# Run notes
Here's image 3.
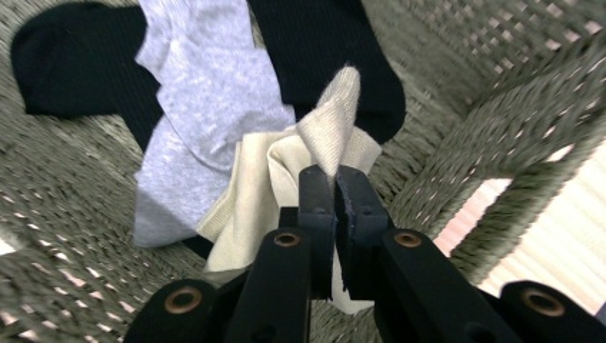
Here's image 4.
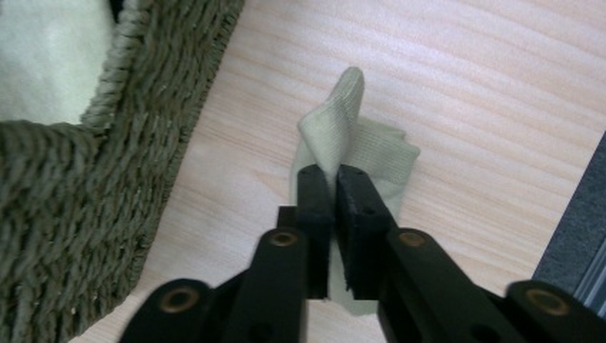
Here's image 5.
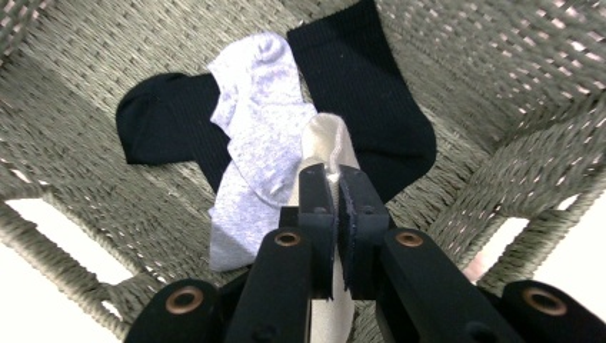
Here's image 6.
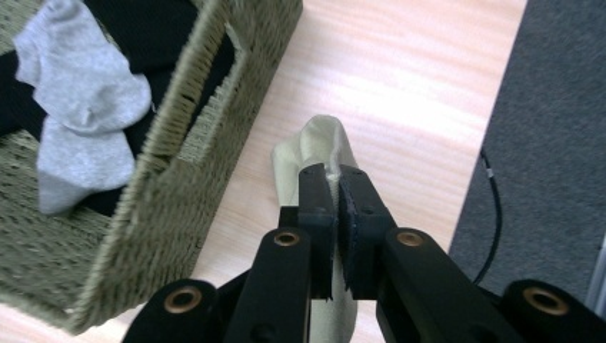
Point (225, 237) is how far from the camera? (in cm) 25.2
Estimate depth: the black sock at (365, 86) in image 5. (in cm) 24.7
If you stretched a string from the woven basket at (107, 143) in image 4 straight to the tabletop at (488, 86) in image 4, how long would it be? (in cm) 15.8
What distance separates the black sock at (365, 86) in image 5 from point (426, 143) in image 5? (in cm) 6.6
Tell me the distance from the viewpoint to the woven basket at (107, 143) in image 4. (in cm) 9.6
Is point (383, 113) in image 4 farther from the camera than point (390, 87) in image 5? no
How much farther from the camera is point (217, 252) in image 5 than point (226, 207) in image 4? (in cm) 7.9
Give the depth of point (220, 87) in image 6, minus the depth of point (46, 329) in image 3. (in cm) 14.5
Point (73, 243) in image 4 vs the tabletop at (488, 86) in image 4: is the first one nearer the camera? yes
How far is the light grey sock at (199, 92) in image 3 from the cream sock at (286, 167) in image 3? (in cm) 7.4
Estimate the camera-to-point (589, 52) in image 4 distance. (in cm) 14.0
